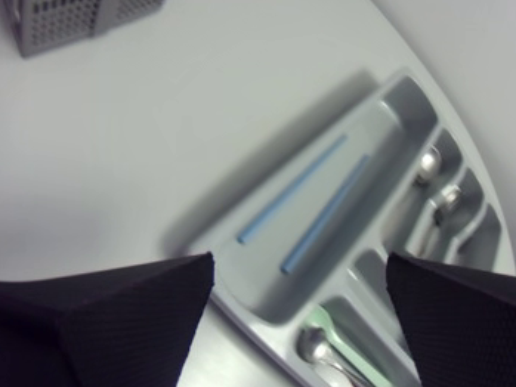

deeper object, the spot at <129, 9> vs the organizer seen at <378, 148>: the organizer seen at <378, 148>
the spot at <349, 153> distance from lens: 349 millimetres
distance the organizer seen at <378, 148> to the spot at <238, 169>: 193 millimetres
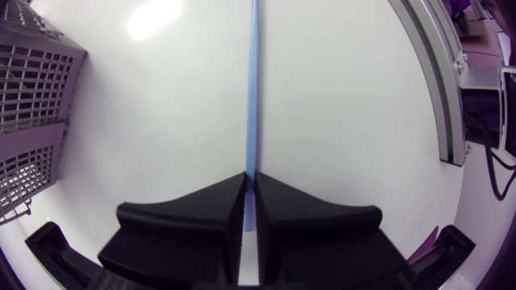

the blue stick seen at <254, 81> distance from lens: 107 millimetres
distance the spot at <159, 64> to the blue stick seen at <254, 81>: 64 millimetres
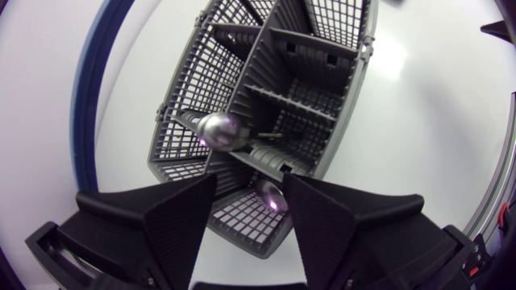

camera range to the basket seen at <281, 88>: 198 millimetres
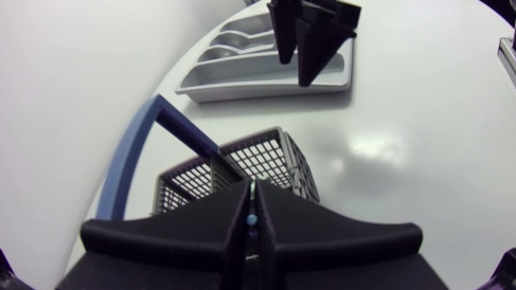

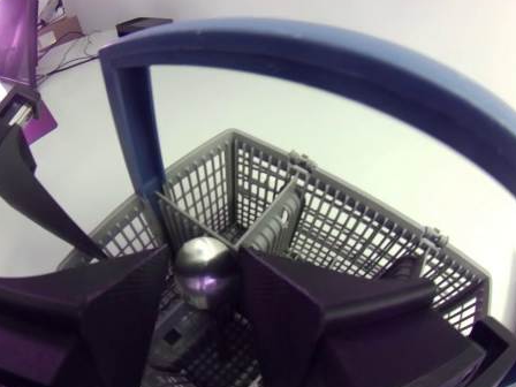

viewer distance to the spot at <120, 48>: 63 millimetres
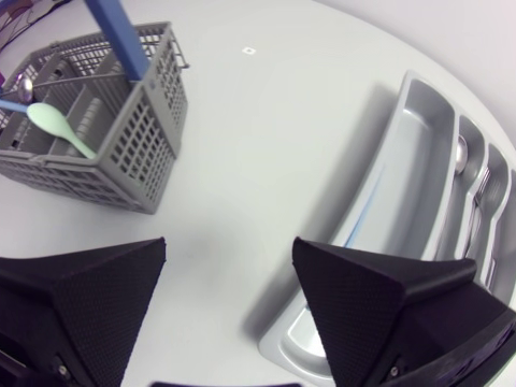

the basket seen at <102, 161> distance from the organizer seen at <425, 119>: 376 millimetres
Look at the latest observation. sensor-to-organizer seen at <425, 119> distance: 278 millimetres
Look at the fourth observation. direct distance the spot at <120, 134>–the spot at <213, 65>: 346 millimetres
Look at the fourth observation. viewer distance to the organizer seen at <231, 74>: 505 millimetres
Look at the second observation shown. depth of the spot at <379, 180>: 128 millimetres
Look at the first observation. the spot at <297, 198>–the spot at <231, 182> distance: 64 millimetres
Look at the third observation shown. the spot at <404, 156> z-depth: 160 millimetres
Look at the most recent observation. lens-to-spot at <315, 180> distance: 246 millimetres
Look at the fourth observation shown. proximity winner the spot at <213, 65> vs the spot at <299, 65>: the spot at <299, 65>
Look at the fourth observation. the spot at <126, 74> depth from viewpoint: 609 millimetres
